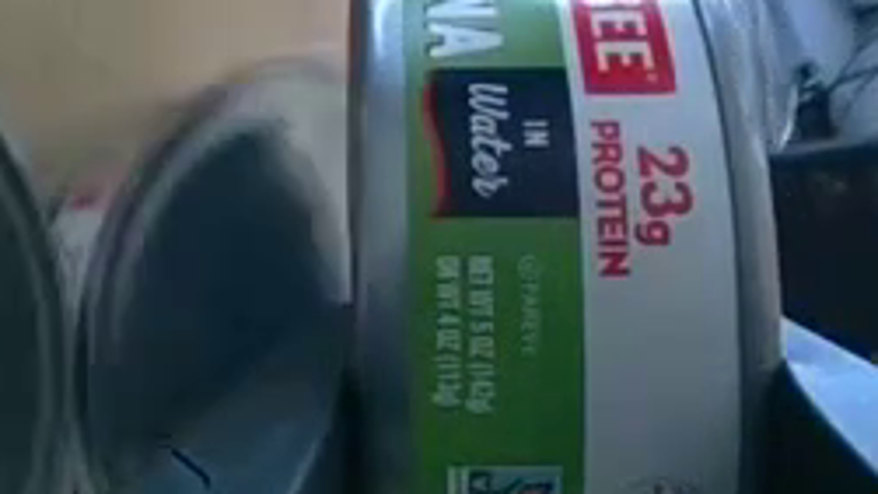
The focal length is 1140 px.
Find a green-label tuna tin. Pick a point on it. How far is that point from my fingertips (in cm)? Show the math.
Where the fingertips would meet: at (558, 351), depth ≈ 10.9 cm
Green-label tuna tin: at (554, 313), depth ≈ 8.3 cm
Forward = object depth - fingertip depth = 8.3 - 10.9 = -2.6 cm
Right of the fingertips ≈ -0.3 cm
Down from the fingertips ≈ -0.7 cm
Total distance = √(forward² + right² + down²) = √((-2.6)² + (-0.3)² + (-0.7)²) = 2.7 cm
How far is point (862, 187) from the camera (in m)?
2.548
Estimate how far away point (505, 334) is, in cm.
8.3
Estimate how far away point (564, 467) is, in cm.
8.3
